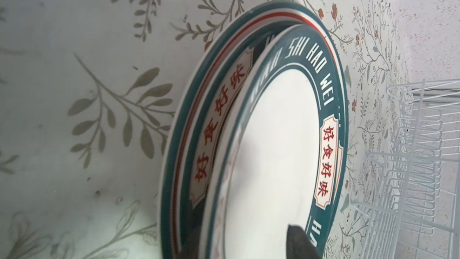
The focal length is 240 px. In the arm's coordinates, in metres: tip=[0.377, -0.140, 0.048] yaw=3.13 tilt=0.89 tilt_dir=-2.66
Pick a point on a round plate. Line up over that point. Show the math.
Round plate: pixel (276, 183)
Spot straight below the gripper: (181, 202)
Offset right in the picture: about 0.066 m
Offset up in the picture: about -0.007 m (as if seen from straight overhead; perspective puts the point's pixel above the landing spot)
Picture right, in the arm's axes = (cos(yaw), sin(yaw)) = (cos(3.13), sin(3.13)) = (-1.000, 0.012)
Picture up, in the arm's axes = (-sin(yaw), cos(yaw)) = (-0.012, -1.000)
Move = offset right * picture right + offset up * picture up = 0.066 * (-1.000, 0.012) + (-0.007) * (-0.012, -1.000) = (-0.066, 0.008) m
Goal = tip + move = (0.377, -0.140) + (-0.066, 0.008) = (0.311, -0.132) m
Length of the move = sqrt((-0.066)^2 + 0.008^2) = 0.066 m
Lined up to begin with (within 0.02 m)? 0.066 >= 0.02, so no
